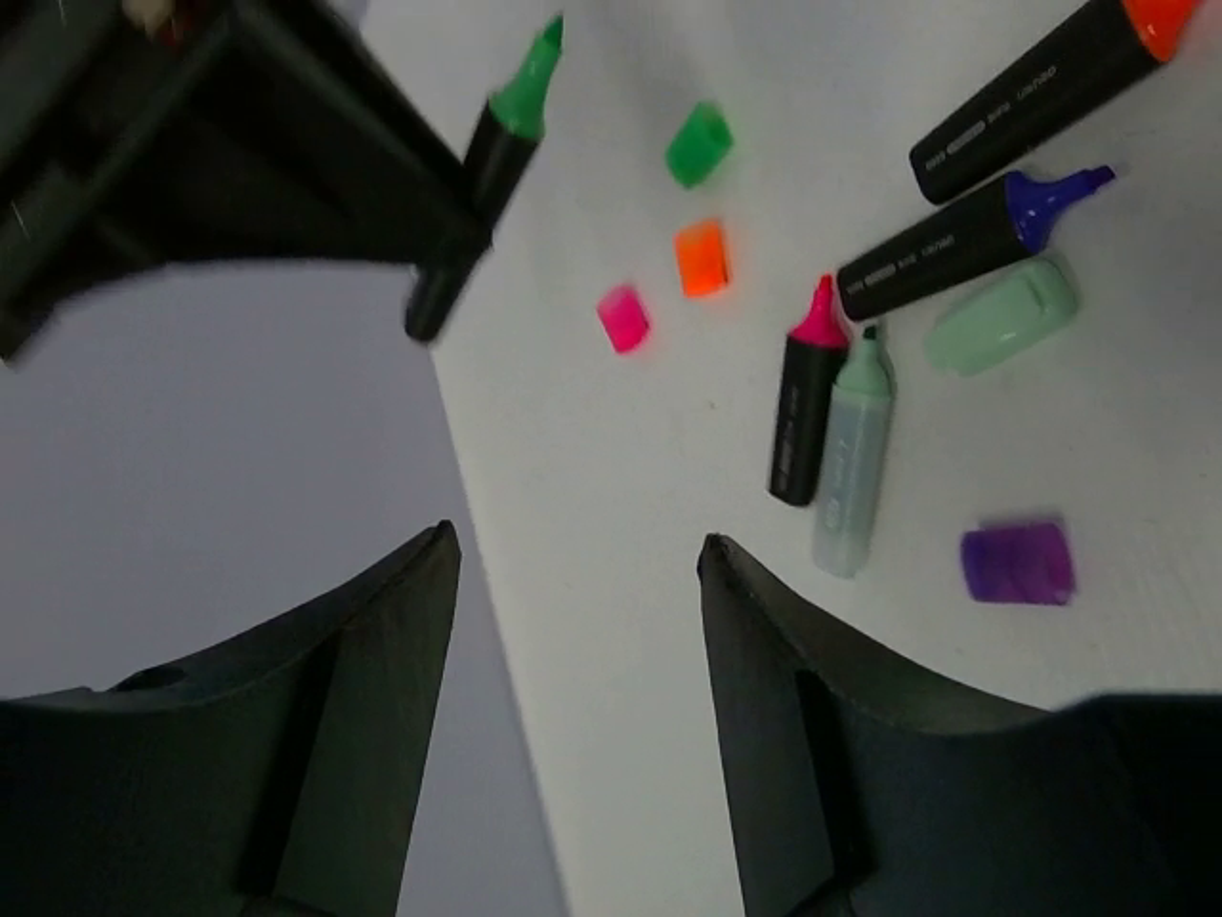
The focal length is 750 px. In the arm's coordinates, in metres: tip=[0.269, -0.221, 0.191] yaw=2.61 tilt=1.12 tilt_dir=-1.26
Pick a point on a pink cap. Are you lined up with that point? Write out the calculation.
Pink cap: at (621, 310)
Spot straight below the gripper: (1055, 452)
Error right in the picture: about -0.235 m
Error up in the picture: about 0.038 m
Picture right, in the arm's axes = (cos(yaw), sin(yaw)) = (cos(2.61), sin(2.61)) = (-0.862, 0.507)
Picture up, in the arm's axes = (-sin(yaw), cos(yaw)) = (-0.507, -0.862)
Move = error right * picture right + error up * picture up = -0.235 * (-0.862, 0.507) + 0.038 * (-0.507, -0.862) = (0.183, -0.152) m
Target = tip + move = (0.269, -0.221) + (0.183, -0.152) = (0.452, -0.373) m
Length of the move = sqrt(0.183^2 + (-0.152)^2) = 0.238 m
Lined up (within 0.02 m)? 0.238 >= 0.02, so no
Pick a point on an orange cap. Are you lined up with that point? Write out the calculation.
Orange cap: at (697, 243)
Spot straight below the gripper: (1055, 452)
Error right in the picture: about -0.171 m
Error up in the picture: about 0.072 m
Picture right, in the arm's axes = (cos(yaw), sin(yaw)) = (cos(2.61), sin(2.61)) = (-0.862, 0.507)
Picture up, in the arm's axes = (-sin(yaw), cos(yaw)) = (-0.507, -0.862)
Move = error right * picture right + error up * picture up = -0.171 * (-0.862, 0.507) + 0.072 * (-0.507, -0.862) = (0.111, -0.149) m
Target = tip + move = (0.269, -0.221) + (0.111, -0.149) = (0.380, -0.370) m
Length of the move = sqrt(0.111^2 + (-0.149)^2) = 0.186 m
Lined up (within 0.02 m)? 0.186 >= 0.02, so no
